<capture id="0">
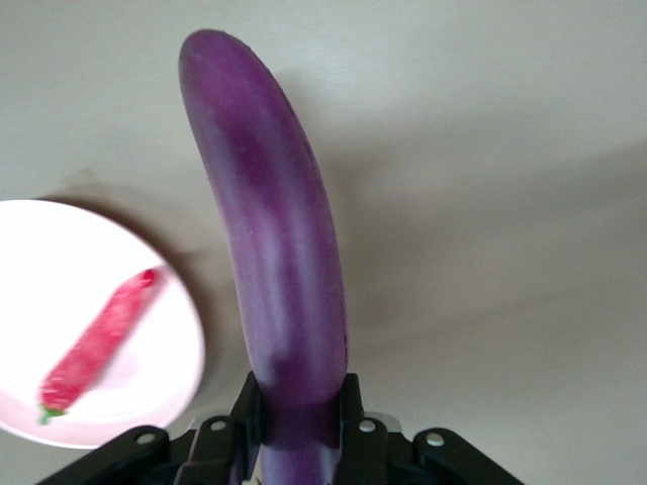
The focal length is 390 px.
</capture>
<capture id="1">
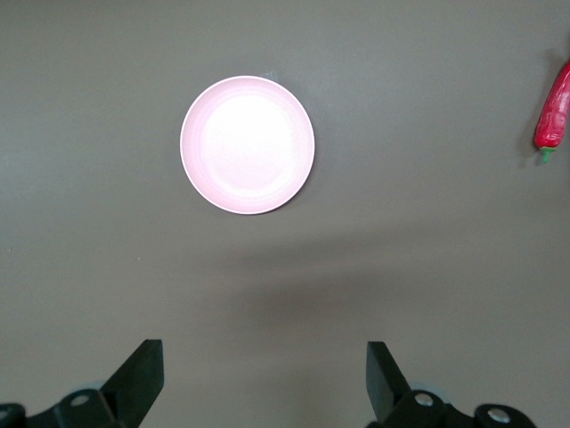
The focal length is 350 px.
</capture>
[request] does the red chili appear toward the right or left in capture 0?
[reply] left
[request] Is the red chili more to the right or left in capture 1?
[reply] right
